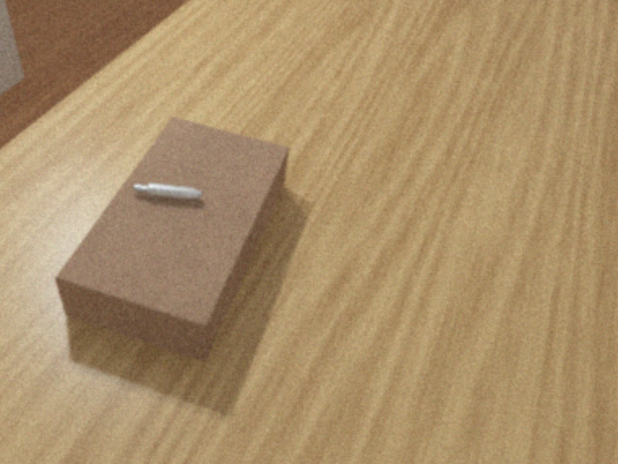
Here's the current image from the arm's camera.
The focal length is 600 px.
camera-to-spot at pixel (103, 393) distance - 0.36 m.
nearer to lens (the spot at pixel (539, 325) / the spot at pixel (357, 425)) - The spot at pixel (357, 425).
depth order the spot at pixel (544, 169) vs the plug @ (169, 192) - farther - The spot at pixel (544, 169).
the box @ (177, 245) depth from viewpoint - 0.40 m.
the spot at pixel (34, 326) distance from viewpoint - 0.39 m.
the spot at pixel (469, 333) z distance from camera - 0.43 m.
the spot at pixel (505, 132) depth (from camera) - 0.61 m.
